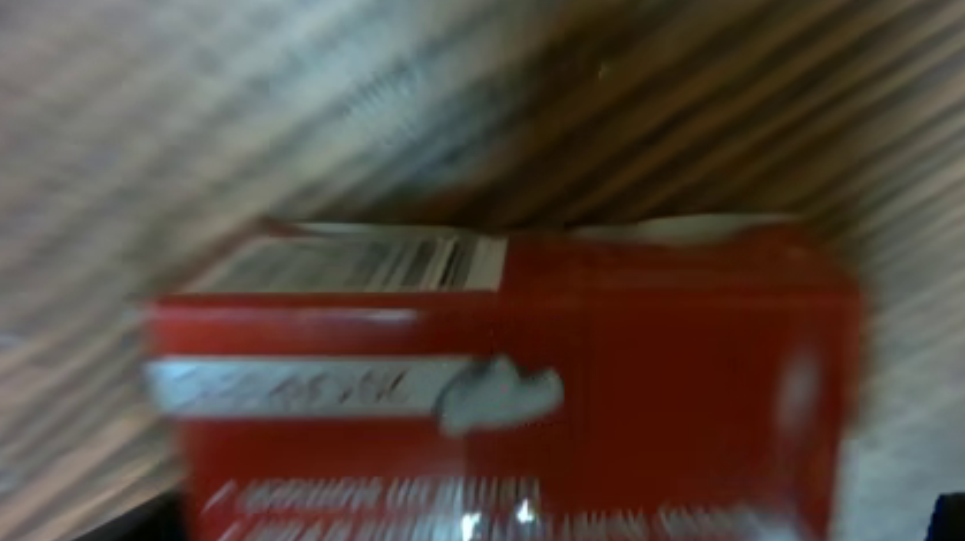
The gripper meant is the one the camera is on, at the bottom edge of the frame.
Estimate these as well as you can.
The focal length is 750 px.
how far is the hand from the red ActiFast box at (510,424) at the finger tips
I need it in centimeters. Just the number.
2.9
